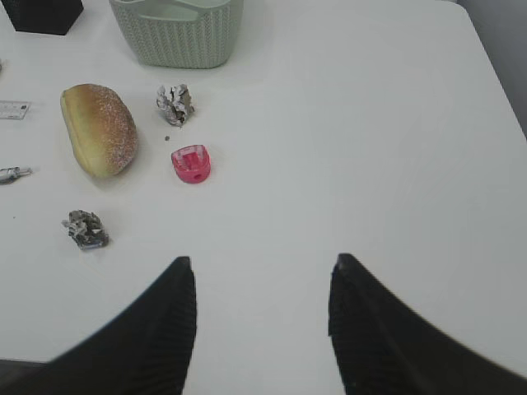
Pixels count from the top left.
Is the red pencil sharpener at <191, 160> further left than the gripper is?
yes
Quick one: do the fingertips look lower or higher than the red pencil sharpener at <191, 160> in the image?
The fingertips are lower in the image.
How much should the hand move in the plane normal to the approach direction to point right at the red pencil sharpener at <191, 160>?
Move the gripper 65 millimeters left and 76 millimeters down.
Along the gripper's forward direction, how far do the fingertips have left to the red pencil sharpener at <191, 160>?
282 millimeters ahead.
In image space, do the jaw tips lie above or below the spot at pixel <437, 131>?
The jaw tips appear below the spot at pixel <437, 131> in the image.
